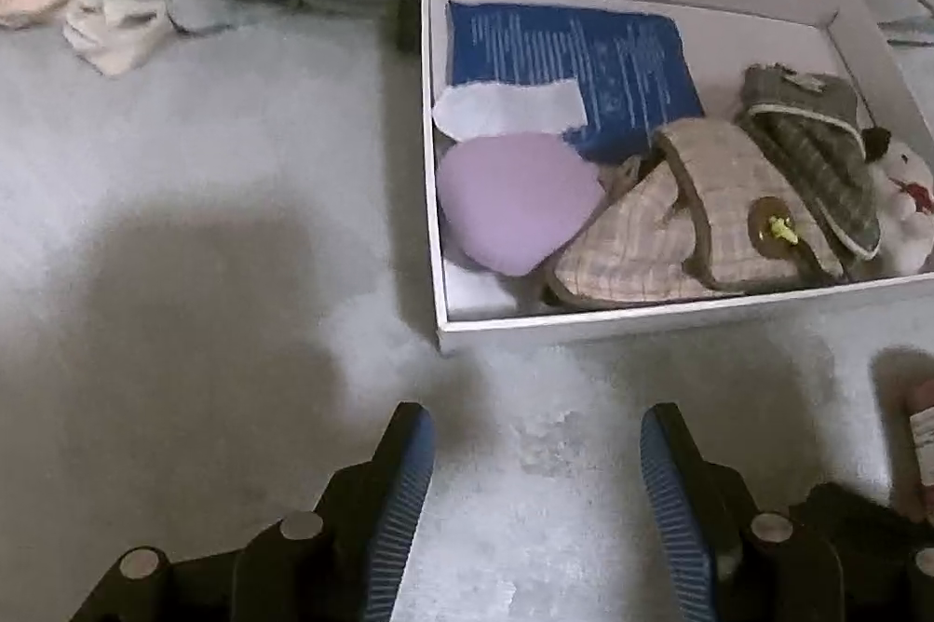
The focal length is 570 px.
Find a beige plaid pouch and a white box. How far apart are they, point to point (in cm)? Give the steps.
Beige plaid pouch: pixel (715, 223), depth: about 19.7 cm
White box: pixel (736, 12), depth: about 30.9 cm
Difference in the image plane: about 15.3 cm
Depth difference = 30.9 - 19.7 = 11.2 cm
Straight-line distance = sqrt(difference in the image plane^2 + depth difference^2) = sqrt(15.3^2 + 11.2^2) = 19.0 cm
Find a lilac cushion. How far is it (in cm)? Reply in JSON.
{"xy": [519, 194], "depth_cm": 20.4}
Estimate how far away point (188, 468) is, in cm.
17.8
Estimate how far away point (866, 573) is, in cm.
6.8
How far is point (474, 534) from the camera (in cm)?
18.3
